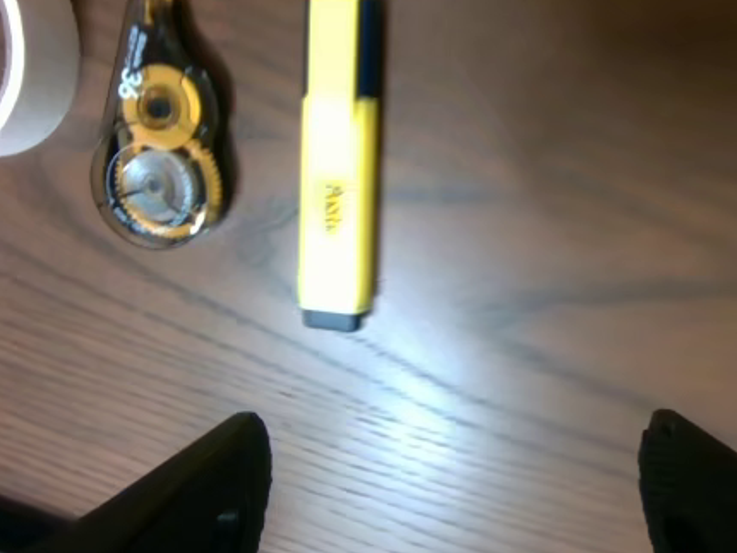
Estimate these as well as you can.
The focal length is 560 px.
Aim at the white tape roll image vertical direction: up
the white tape roll distance from viewpoint (centimetres): 19.2
the white tape roll sideways distance from gripper (centimetres): left 15.0
